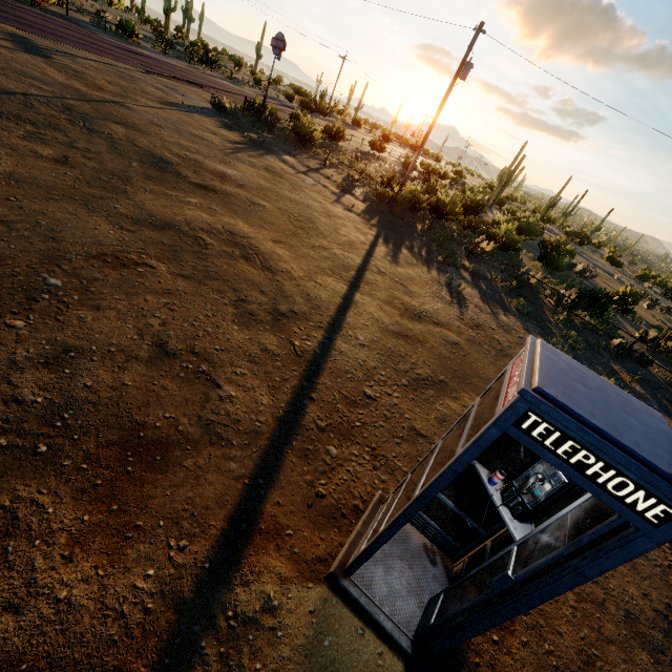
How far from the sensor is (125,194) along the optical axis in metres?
7.52

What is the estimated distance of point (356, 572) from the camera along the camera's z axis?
10.5 ft

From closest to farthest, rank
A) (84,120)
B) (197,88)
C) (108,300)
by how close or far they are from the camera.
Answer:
(108,300) < (84,120) < (197,88)

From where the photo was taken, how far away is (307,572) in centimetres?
319

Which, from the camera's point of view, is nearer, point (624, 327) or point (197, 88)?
point (624, 327)

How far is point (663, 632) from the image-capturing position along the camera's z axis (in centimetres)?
430

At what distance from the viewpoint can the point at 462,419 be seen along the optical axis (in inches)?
120

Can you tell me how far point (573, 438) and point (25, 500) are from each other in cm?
406

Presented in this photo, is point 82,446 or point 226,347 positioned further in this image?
point 226,347

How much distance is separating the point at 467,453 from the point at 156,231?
7123mm

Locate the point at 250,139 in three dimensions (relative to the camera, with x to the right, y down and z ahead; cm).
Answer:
(-439, -1009, 1722)

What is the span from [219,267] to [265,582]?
18.0ft

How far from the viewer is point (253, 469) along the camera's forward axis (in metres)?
3.81

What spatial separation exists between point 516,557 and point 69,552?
3.43 metres

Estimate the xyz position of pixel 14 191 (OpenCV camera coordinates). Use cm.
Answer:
(-578, -259, 603)

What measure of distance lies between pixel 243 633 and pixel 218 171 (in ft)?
38.9

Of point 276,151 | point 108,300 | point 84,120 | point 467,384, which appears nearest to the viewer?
point 108,300

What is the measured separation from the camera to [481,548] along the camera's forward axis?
3387 millimetres

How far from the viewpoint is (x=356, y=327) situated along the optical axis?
7.12 m

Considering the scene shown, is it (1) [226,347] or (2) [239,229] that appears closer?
(1) [226,347]

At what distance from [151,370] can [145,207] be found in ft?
16.0

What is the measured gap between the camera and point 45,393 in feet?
11.5

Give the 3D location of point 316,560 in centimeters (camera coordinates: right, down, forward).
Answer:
(-19, 221, 331)
